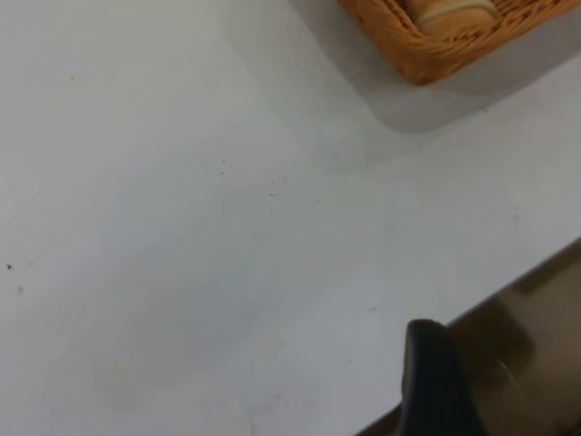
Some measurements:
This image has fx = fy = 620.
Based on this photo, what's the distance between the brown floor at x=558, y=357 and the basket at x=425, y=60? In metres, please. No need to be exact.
1.01 metres

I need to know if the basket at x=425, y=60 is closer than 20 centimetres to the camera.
no

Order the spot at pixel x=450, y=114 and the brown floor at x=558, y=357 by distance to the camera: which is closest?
the spot at pixel x=450, y=114

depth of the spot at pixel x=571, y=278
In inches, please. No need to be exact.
51 inches

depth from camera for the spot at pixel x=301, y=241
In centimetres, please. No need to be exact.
45 centimetres

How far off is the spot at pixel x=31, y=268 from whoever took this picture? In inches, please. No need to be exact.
18 inches

